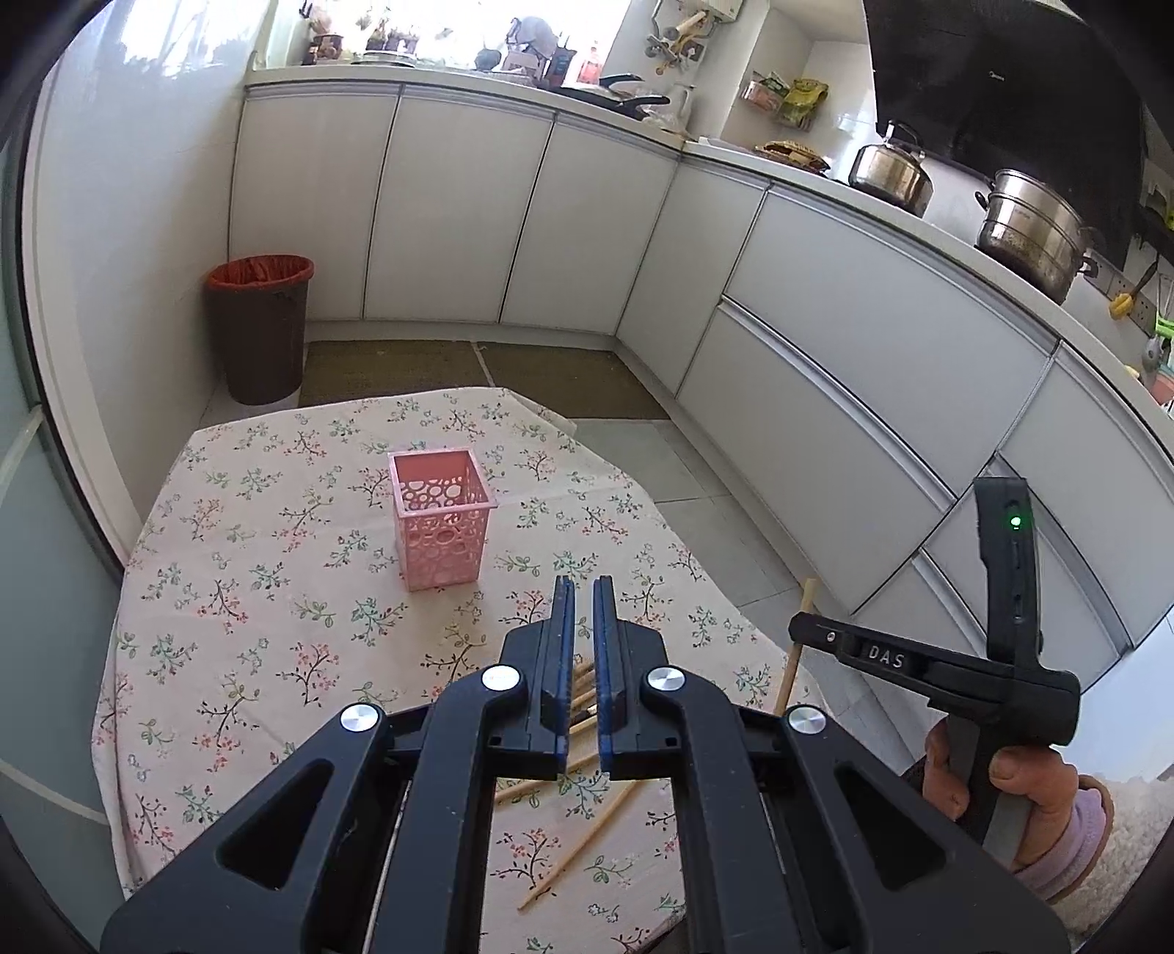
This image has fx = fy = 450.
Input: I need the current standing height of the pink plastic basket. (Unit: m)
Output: 0.101
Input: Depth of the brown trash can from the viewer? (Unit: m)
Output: 0.683
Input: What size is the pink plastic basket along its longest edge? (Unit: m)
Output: 0.118
